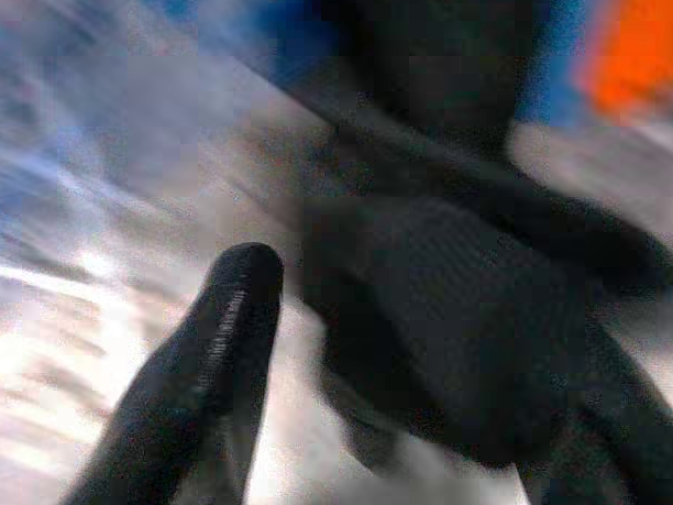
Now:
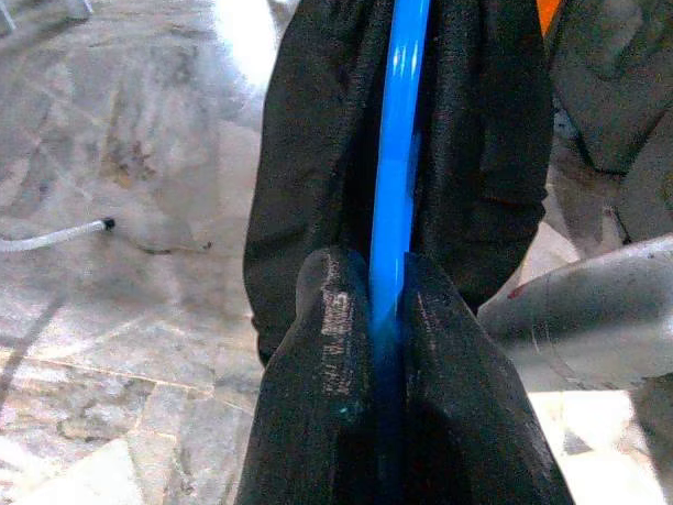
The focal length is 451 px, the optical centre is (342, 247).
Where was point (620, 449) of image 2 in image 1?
out of view
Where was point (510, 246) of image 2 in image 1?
moved
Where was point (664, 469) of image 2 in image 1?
out of view
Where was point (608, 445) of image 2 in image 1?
out of view
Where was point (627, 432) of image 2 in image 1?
out of view
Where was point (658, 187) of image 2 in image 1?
out of view
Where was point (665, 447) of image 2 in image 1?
out of view
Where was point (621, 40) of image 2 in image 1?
out of view
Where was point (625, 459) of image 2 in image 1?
out of view
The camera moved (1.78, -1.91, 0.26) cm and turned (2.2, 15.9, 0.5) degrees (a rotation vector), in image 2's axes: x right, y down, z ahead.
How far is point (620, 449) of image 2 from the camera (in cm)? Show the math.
In image 1: out of view, so can't triangulate
Depth ~ 82.9 cm
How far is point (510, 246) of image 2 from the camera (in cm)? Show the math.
In image 1: it moved, so can't triangulate
Depth ~ 14.0 cm
